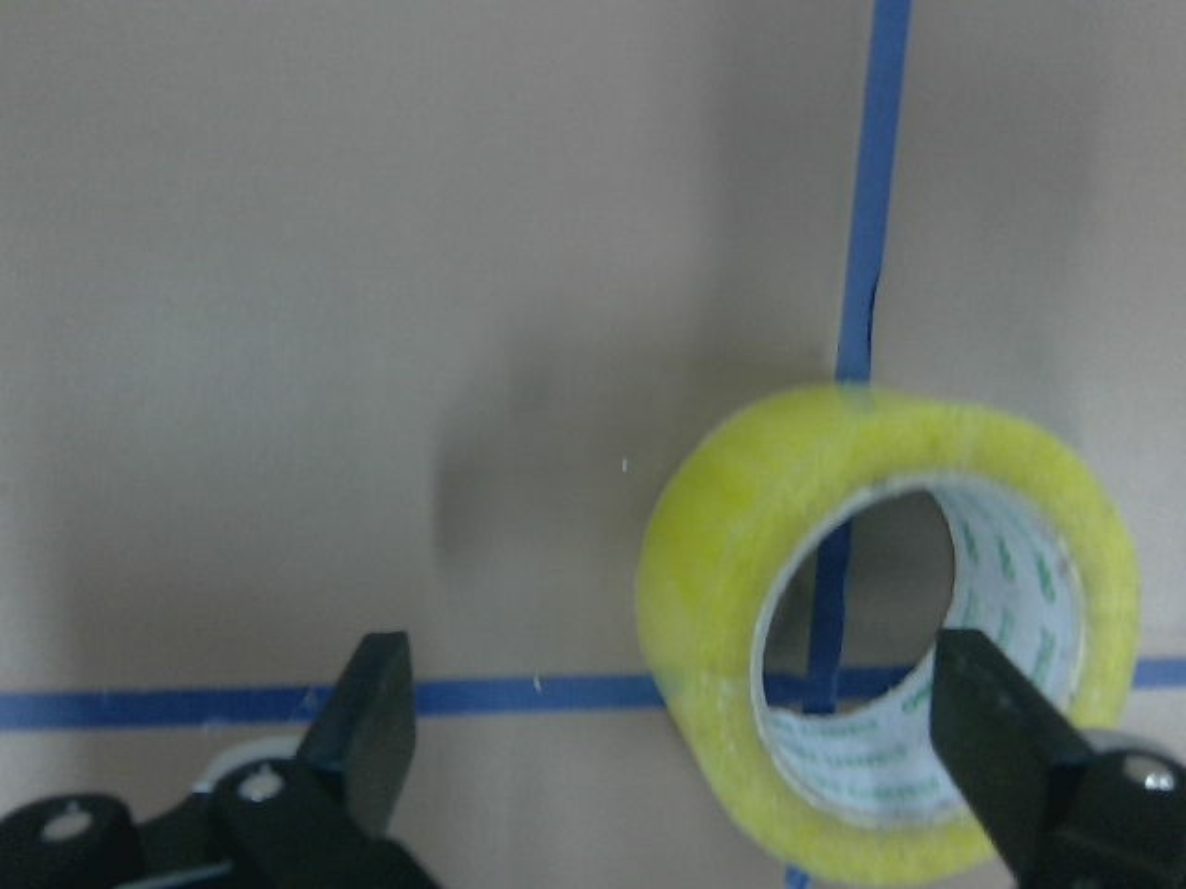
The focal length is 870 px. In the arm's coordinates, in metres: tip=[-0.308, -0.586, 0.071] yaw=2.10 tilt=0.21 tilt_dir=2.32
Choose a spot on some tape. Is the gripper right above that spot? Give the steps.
Tape: pixel (845, 795)
Where the gripper would land: (604, 547)
Error right in the picture ≈ 0.049 m
Error up in the picture ≈ -0.052 m
Picture right, in the arm's axes = (cos(yaw), sin(yaw)) = (cos(2.10), sin(2.10)) = (-0.505, 0.863)
Picture up, in the arm's axes = (-sin(yaw), cos(yaw)) = (-0.863, -0.505)
Move = error right × picture right + error up × picture up = 0.049 × (-0.505, 0.863) + (-0.052) × (-0.863, -0.505) = (0.020, 0.069) m
New position = tip + move = (-0.308, -0.586) + (0.020, 0.069) = (-0.288, -0.517) m
Length of the move = √(0.020² + 0.069²) = 0.072 m
Lined up (within 0.02 m)? 0.072 ≥ 0.02, so no
